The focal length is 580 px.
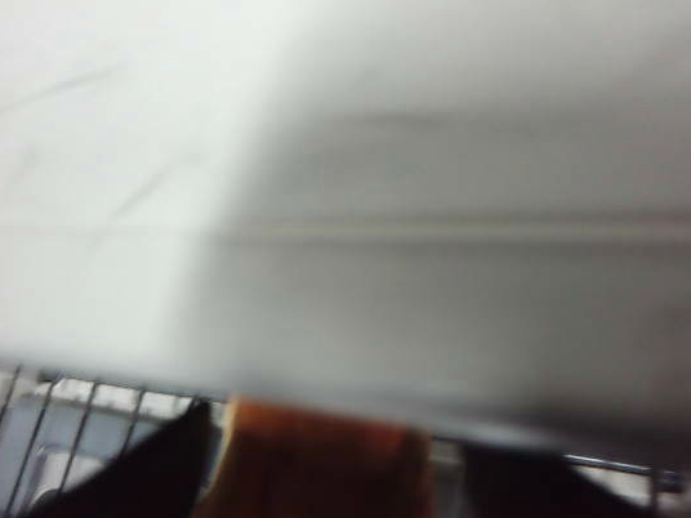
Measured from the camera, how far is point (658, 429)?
0.257 feet

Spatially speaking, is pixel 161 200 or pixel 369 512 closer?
pixel 369 512

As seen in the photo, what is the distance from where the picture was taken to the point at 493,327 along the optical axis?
8.2 centimetres

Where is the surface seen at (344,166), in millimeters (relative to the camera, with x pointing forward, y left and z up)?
(109, 0, 17)

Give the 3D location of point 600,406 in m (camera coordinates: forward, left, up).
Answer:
(0.077, -0.033, -0.019)

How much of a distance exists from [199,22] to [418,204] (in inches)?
4.54

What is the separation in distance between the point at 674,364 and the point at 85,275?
14.3 centimetres

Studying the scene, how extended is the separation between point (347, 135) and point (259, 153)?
0.079ft

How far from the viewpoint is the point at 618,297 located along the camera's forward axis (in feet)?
0.257

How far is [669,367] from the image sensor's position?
0.248 feet

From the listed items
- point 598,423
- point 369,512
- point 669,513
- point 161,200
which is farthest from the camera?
point 669,513

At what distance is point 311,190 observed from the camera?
107 mm

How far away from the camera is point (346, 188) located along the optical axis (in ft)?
0.341

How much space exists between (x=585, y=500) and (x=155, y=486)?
0.065 meters

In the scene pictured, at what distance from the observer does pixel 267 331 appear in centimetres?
13.6

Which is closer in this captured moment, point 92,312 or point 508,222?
point 508,222

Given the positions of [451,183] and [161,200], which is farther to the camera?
[161,200]

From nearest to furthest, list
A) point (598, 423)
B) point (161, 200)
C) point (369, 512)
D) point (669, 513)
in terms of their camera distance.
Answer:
point (598, 423)
point (369, 512)
point (161, 200)
point (669, 513)

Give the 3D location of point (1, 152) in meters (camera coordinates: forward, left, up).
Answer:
(0.190, 0.112, 0.035)

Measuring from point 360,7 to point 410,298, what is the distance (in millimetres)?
98

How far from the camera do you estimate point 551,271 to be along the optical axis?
0.080 metres

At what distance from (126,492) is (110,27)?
0.524 feet

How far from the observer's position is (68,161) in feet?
0.575
